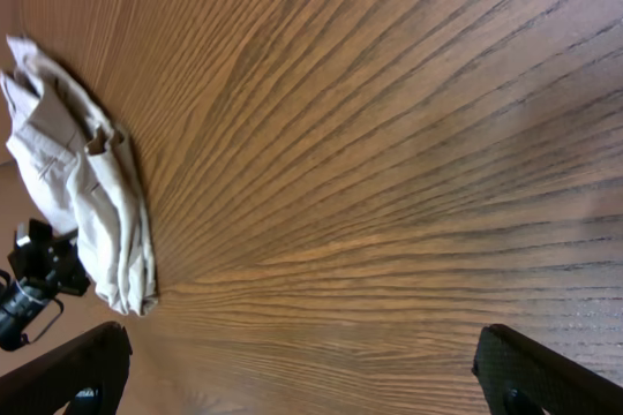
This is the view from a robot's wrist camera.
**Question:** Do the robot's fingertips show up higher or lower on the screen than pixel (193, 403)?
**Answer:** higher

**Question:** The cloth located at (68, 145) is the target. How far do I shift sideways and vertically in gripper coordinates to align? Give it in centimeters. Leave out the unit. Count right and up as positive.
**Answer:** -24.9, -3.4

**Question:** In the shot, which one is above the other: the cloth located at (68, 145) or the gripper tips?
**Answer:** the cloth located at (68, 145)

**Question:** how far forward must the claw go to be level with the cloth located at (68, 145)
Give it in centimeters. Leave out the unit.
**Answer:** 30.9

